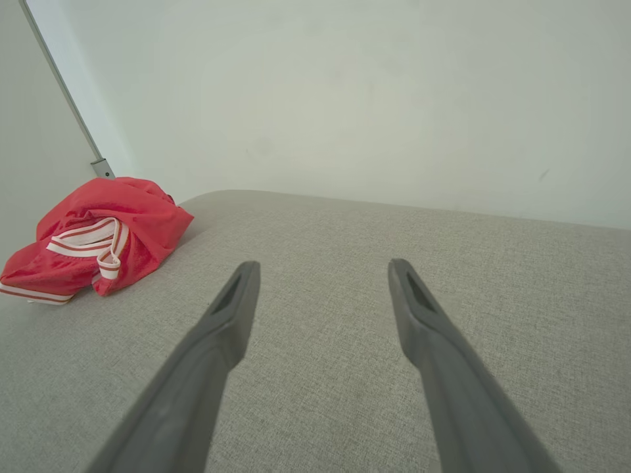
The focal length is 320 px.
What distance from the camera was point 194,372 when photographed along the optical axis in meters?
0.072

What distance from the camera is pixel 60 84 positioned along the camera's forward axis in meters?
0.970

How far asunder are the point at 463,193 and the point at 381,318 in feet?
1.288

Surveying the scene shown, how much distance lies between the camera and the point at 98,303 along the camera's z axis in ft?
1.242

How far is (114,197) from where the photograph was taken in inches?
16.66

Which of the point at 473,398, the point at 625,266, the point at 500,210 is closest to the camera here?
the point at 473,398

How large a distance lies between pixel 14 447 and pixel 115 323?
0.413 feet

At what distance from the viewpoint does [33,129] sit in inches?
36.28

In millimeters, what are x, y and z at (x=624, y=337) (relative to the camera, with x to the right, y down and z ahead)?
(210, 68, 195)

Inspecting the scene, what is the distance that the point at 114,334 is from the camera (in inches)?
12.78

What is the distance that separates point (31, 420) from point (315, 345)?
255 mm

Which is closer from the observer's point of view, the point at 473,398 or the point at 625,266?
the point at 473,398

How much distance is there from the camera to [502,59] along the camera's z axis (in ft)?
1.462

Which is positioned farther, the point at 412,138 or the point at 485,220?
the point at 412,138

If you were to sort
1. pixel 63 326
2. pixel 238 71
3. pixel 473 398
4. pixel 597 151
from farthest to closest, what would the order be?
pixel 238 71 → pixel 597 151 → pixel 63 326 → pixel 473 398

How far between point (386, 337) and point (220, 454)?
138mm

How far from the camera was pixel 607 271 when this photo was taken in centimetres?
25.3

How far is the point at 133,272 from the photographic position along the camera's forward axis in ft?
1.289

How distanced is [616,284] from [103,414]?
0.423 m

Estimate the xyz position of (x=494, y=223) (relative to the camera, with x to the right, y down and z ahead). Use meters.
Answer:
(0.211, -0.017, 0.368)

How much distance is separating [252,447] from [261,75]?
0.676 metres

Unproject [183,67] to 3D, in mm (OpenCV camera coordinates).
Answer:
(-305, -392, 794)

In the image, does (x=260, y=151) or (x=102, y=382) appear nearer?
(x=102, y=382)
